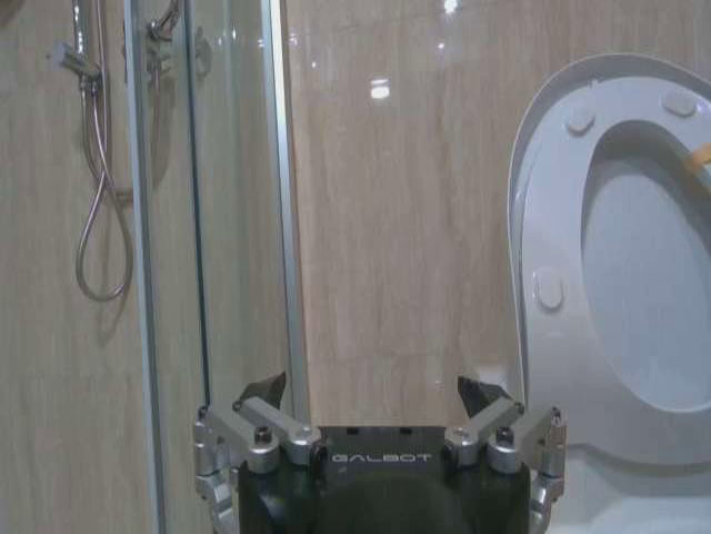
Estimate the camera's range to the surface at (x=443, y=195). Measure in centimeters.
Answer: 86.3 cm
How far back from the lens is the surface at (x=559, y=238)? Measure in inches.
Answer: 20.4 in
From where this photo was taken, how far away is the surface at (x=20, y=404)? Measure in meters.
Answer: 0.958 m
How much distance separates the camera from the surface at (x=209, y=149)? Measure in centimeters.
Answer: 55.4 cm
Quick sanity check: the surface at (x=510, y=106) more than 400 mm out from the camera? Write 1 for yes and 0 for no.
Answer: 1
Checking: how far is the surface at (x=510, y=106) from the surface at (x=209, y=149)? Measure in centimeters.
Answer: 67.4 cm
